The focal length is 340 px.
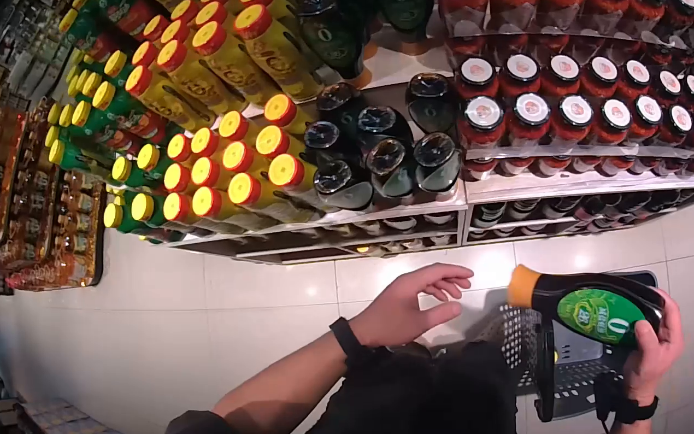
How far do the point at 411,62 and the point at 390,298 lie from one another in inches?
16.53

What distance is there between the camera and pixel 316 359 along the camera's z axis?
0.378 meters

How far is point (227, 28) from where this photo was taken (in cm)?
47.5

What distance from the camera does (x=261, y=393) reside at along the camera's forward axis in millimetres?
349

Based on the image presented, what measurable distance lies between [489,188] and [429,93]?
25.3cm

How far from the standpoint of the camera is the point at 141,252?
6.898ft

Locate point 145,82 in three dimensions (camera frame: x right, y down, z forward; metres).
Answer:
(-0.378, -0.246, 0.503)

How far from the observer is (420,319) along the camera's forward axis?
1.205ft

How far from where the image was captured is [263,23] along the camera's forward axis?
425 mm

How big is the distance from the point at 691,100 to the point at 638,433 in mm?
593

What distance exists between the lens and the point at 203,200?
0.577m

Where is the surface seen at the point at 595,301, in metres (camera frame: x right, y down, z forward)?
(0.275, 0.092, 0.297)

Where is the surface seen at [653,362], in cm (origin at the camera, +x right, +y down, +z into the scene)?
(33.0, 15.7, 23.0)

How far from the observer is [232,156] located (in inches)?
22.24

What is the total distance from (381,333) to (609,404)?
33.5cm

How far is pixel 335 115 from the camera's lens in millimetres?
575

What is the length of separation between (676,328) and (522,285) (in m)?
0.214
